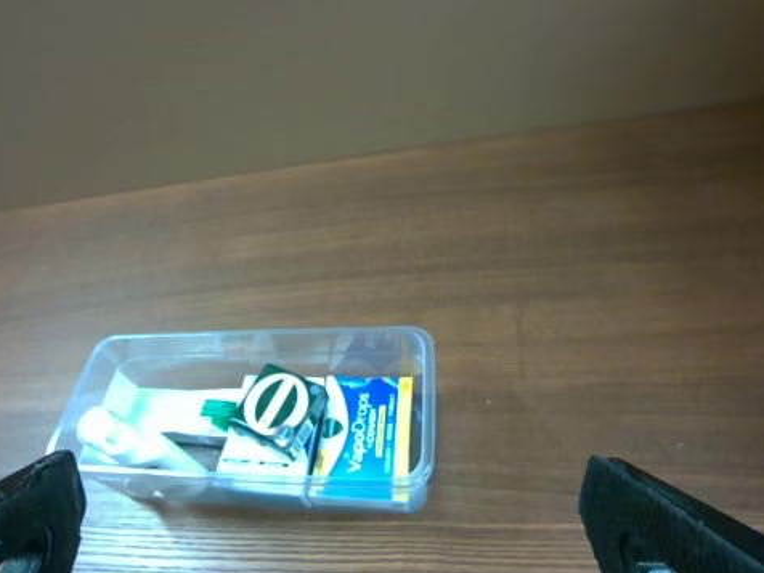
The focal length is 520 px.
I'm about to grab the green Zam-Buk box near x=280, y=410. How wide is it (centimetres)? Something like 6.8 cm.
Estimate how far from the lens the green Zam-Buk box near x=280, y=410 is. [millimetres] 435 mm or so.
